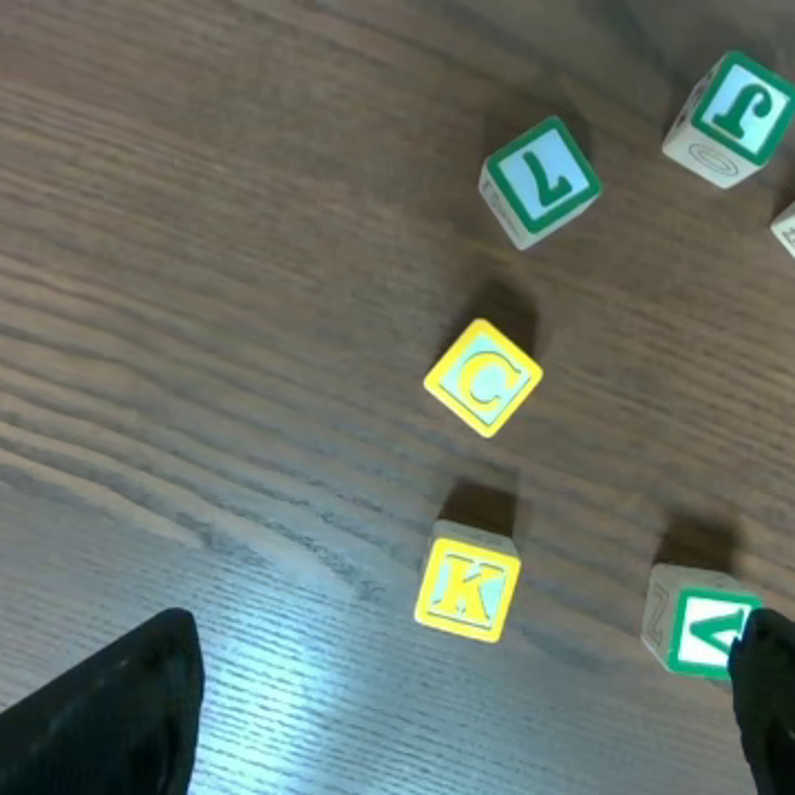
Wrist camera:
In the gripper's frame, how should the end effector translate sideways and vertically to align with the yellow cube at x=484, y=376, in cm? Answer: 0.8 centimetres right / 2.7 centimetres down
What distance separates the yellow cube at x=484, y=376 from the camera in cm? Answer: 24.0 centimetres
